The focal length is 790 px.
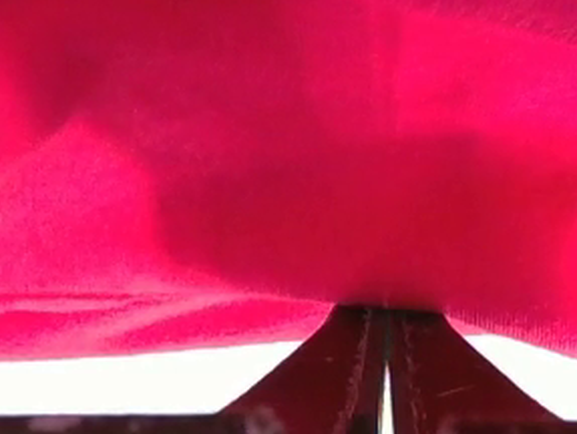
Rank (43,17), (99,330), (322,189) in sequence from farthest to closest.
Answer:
(99,330), (322,189), (43,17)

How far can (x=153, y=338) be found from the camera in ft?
0.490

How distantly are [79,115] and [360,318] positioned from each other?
46 mm

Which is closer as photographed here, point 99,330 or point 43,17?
point 43,17

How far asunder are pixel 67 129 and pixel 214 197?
0.071 ft

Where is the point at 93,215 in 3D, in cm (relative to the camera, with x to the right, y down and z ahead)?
(-2.6, -0.1, 11.1)

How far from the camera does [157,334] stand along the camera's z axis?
14.9 cm

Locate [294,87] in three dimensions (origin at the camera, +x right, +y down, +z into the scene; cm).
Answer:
(0.1, -1.6, 9.3)

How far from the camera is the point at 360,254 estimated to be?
11.5 cm

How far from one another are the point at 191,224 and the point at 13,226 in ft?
0.075

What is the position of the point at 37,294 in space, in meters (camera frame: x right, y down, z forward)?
(-0.040, 0.012, 0.134)

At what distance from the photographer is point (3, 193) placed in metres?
0.104

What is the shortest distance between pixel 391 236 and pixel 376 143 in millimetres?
16

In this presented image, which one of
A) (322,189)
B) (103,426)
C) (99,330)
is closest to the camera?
(103,426)

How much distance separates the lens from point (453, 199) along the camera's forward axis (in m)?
0.108

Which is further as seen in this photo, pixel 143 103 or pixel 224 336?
pixel 224 336

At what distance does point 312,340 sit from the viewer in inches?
4.11

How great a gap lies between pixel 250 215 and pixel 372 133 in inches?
0.89

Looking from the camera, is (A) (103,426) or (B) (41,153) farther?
(B) (41,153)

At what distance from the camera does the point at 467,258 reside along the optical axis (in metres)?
0.114

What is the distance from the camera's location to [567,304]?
11.8cm

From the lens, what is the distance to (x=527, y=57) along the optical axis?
86mm

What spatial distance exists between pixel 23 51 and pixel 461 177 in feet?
0.183
